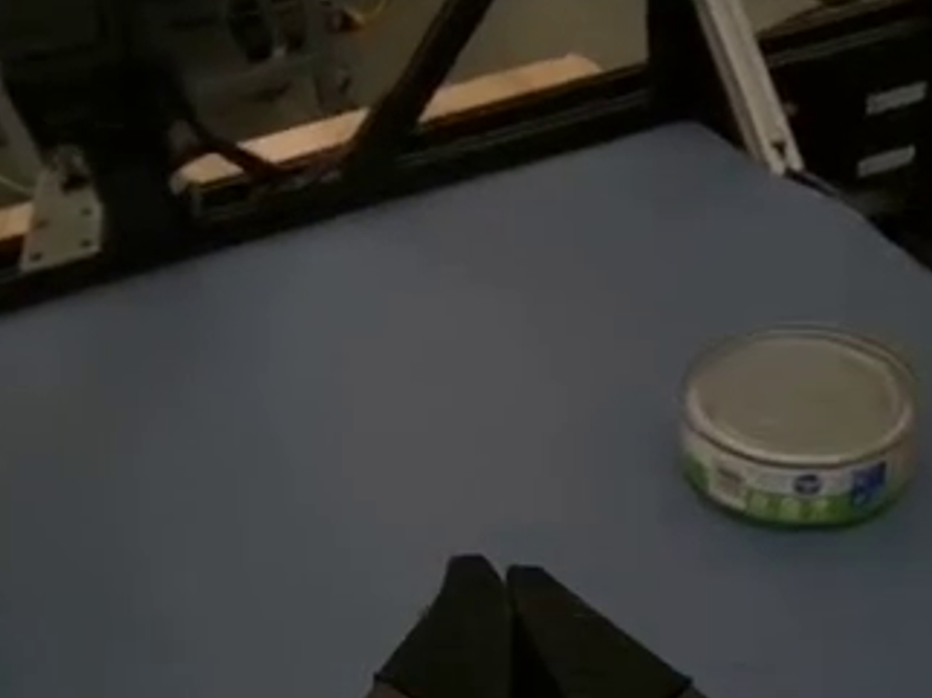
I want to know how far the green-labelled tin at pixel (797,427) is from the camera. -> Its depth is about 32.9 centimeters.
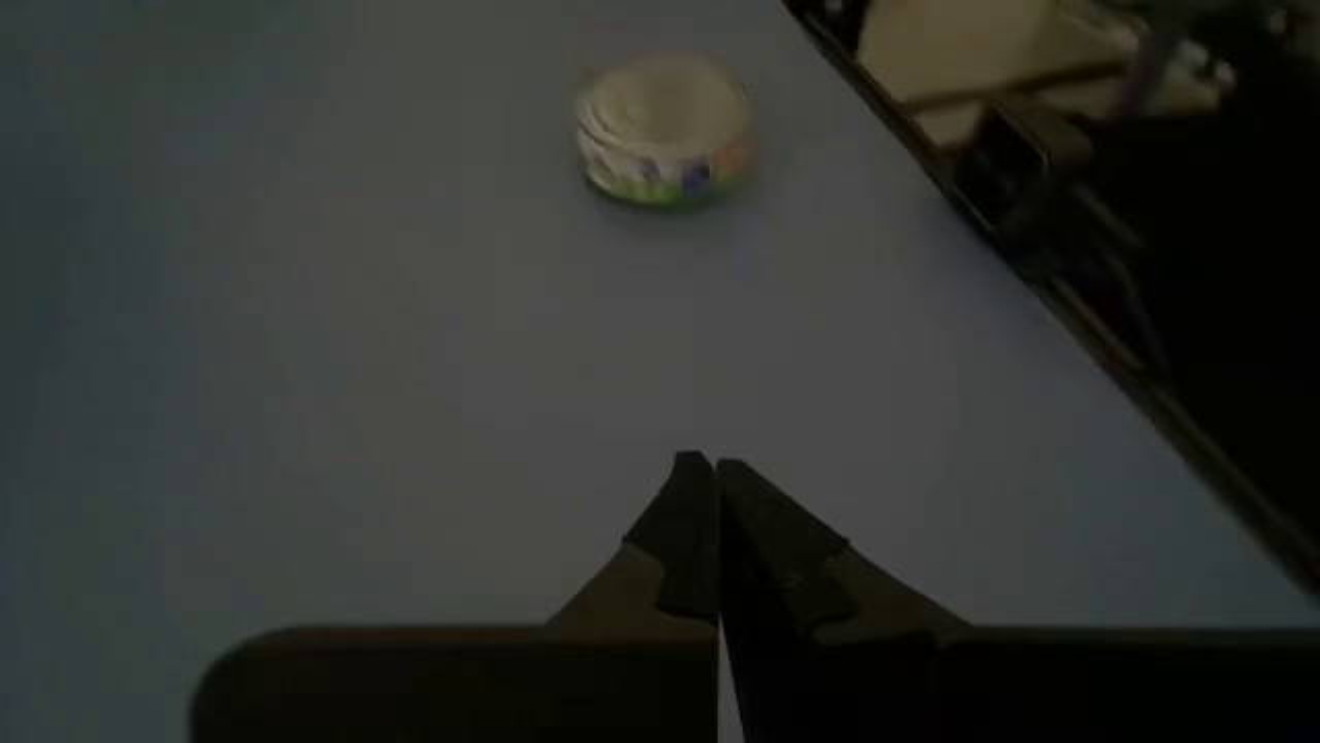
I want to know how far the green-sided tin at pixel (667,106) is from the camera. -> Its depth is about 31.7 centimeters.
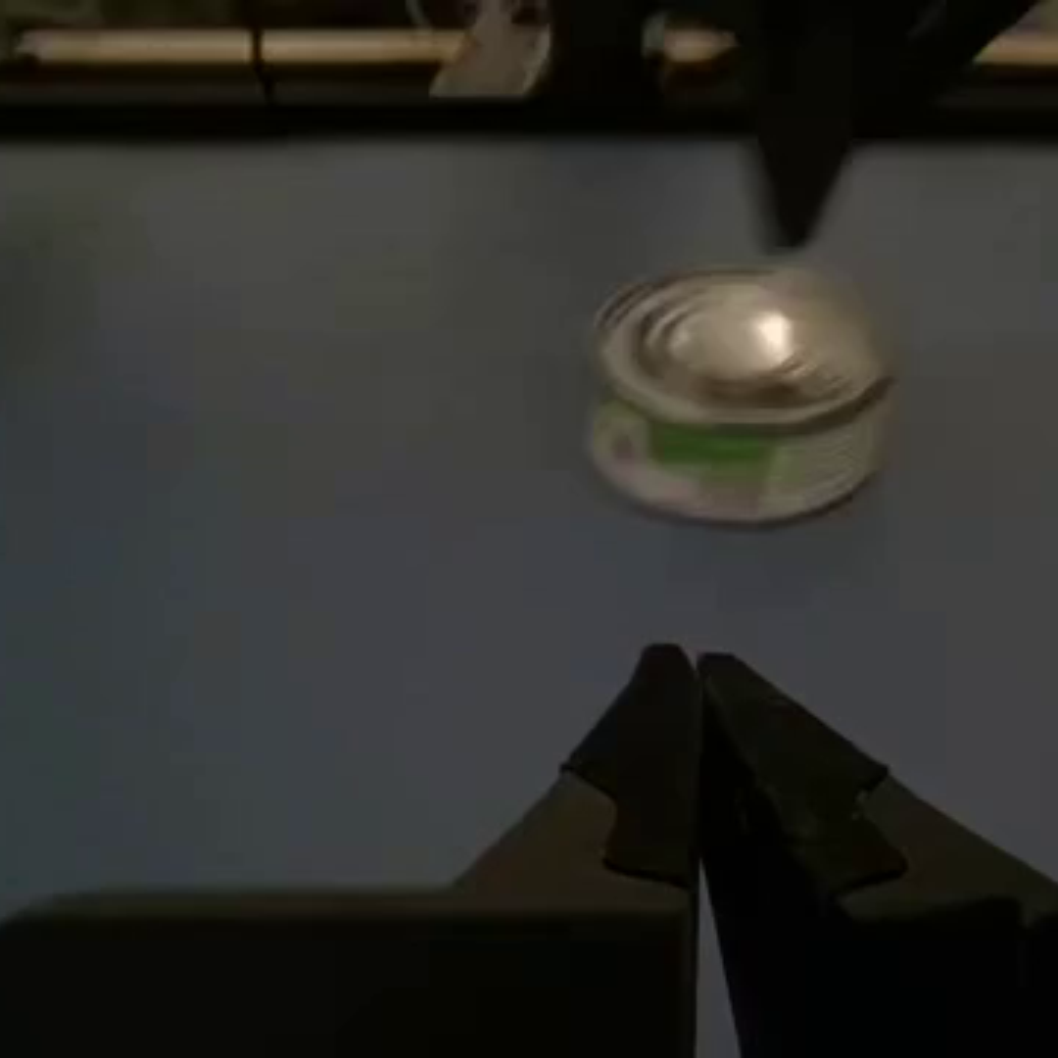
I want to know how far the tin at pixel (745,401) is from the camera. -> Its depth is about 24.9 centimeters.
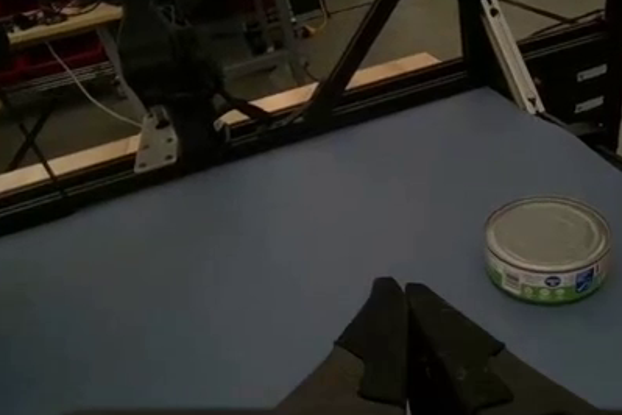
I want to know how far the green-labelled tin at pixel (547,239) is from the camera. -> Its depth is about 34.6 centimeters.
